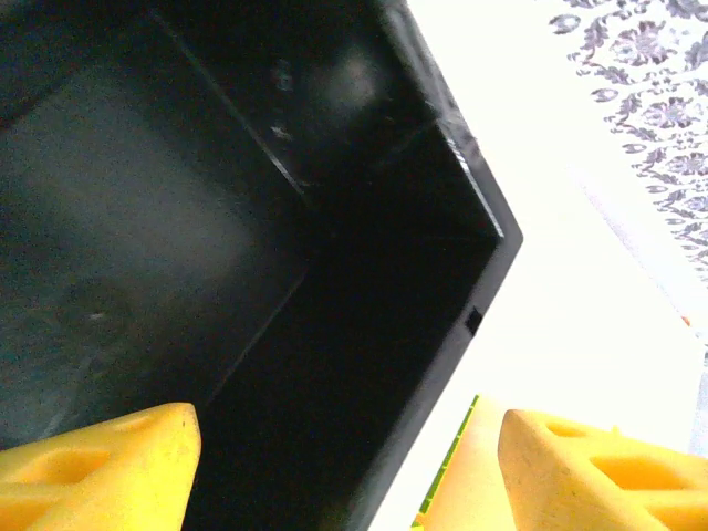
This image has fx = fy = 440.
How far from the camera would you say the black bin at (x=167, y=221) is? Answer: 142 millimetres
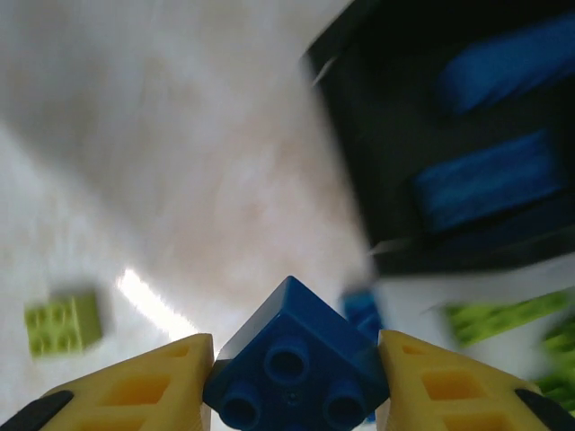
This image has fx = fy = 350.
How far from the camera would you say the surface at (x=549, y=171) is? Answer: 174 millimetres
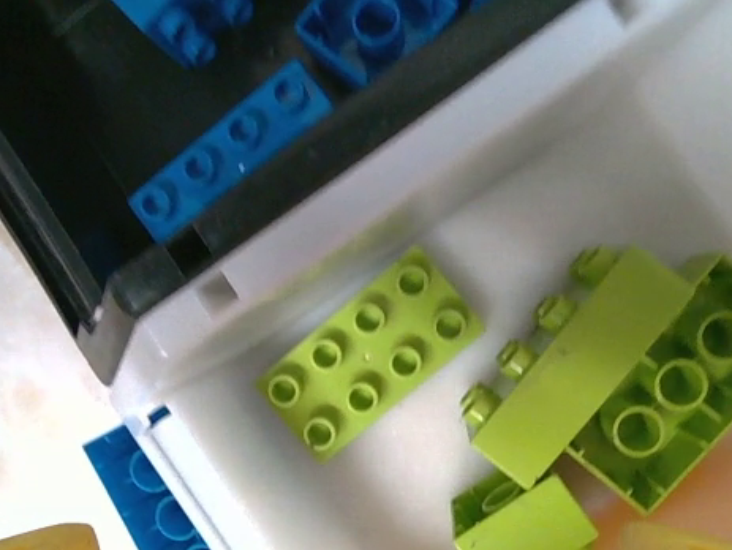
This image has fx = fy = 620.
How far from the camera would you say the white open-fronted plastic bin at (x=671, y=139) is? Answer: 184 millimetres
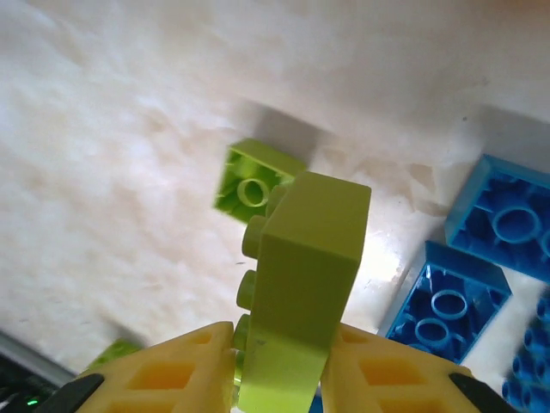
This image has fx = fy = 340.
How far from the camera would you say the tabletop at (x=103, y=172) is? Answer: 203 millimetres
